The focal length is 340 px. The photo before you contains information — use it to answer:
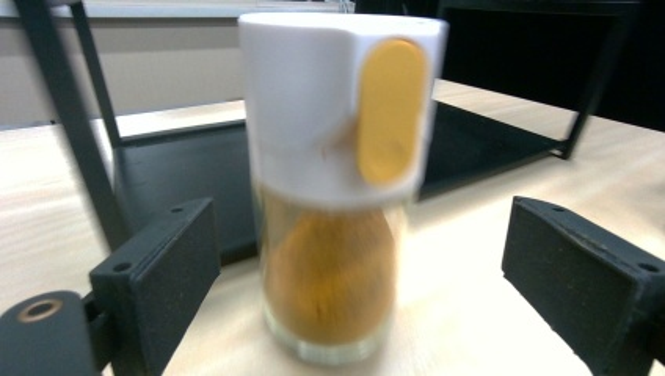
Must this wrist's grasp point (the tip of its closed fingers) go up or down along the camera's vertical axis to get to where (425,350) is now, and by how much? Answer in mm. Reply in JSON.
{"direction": "down", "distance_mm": 53}

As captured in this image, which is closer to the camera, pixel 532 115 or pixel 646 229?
pixel 646 229

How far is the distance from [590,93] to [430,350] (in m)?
0.280

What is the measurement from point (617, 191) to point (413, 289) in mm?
204

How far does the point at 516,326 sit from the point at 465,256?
0.045 meters

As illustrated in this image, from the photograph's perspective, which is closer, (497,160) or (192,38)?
(497,160)

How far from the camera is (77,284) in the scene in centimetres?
15.5

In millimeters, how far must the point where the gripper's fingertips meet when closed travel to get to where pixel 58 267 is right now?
154

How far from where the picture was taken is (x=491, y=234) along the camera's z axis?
195 millimetres

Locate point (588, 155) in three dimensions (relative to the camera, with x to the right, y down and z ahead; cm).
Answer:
(23.9, -3.1, 31.4)

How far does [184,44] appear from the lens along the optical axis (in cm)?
124.9

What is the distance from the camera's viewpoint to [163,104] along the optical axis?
4.275ft

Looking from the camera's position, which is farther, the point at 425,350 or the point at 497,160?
the point at 497,160

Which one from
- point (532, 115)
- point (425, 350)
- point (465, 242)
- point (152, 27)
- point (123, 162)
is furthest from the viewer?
point (152, 27)

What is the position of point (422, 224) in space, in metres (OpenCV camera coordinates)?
(0.054, 0.021, 0.201)

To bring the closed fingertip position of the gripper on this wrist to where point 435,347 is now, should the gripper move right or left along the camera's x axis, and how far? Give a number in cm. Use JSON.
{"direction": "right", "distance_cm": 3.0}

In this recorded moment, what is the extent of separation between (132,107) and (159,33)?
0.930 ft

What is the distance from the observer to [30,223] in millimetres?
195

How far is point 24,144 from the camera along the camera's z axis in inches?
11.46

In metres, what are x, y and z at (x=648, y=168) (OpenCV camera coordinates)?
(0.276, -0.018, 0.295)

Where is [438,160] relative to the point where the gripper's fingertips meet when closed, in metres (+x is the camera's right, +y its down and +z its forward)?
(0.073, -0.029, 0.152)

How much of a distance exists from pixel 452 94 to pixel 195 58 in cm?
110.1

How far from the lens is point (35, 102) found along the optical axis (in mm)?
1113

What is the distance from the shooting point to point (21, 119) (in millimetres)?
1118

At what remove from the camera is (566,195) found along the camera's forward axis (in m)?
0.242

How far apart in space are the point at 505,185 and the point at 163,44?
4.316 ft

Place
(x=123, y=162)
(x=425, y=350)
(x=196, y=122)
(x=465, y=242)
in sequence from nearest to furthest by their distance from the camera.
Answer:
(x=425, y=350) → (x=465, y=242) → (x=123, y=162) → (x=196, y=122)
